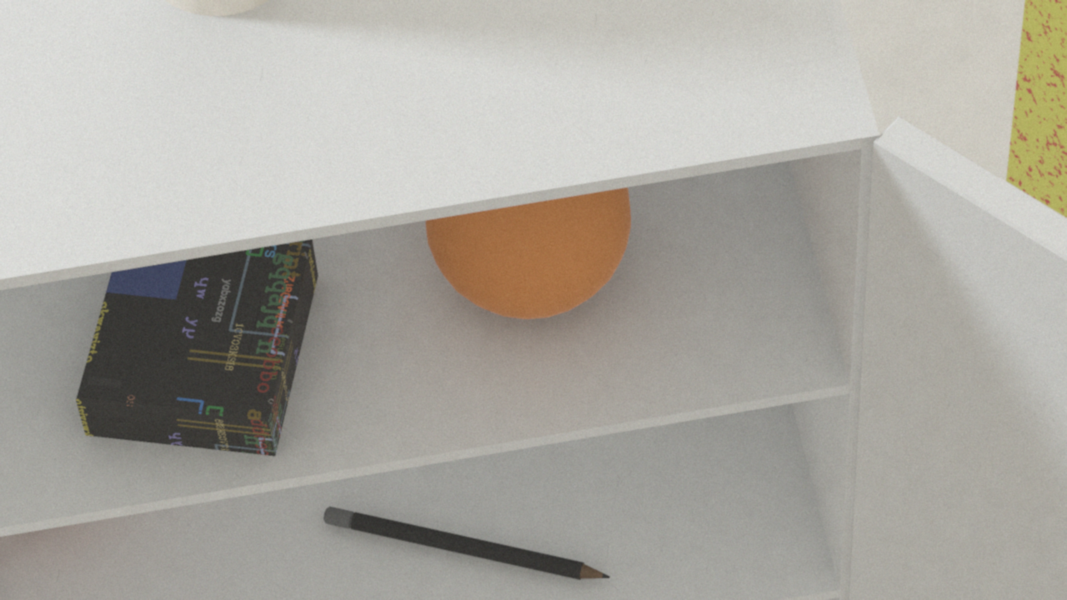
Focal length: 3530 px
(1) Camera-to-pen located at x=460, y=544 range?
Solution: That's 4.6 feet.
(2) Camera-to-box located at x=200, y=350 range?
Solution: That's 4.2 feet.
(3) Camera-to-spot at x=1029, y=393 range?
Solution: That's 4.0 feet.
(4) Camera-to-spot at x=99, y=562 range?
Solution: That's 4.7 feet.
